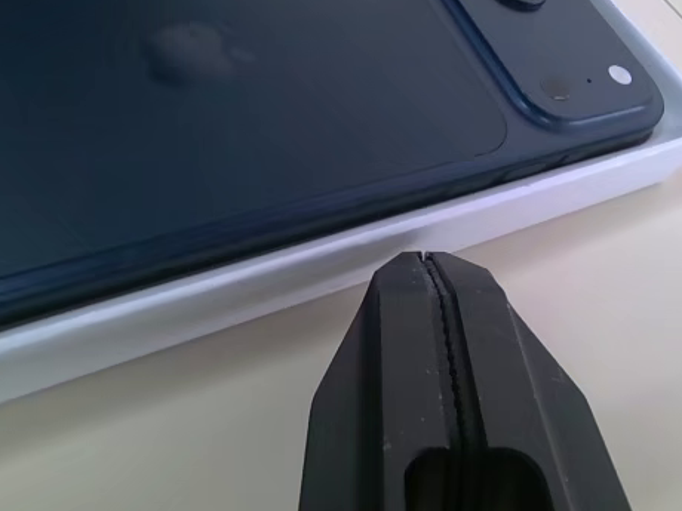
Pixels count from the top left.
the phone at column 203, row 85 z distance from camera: 104 mm.
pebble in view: False.
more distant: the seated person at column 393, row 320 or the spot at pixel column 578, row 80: Not in this picture.
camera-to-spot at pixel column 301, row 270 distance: 98 mm.
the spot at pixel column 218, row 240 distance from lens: 90 mm.
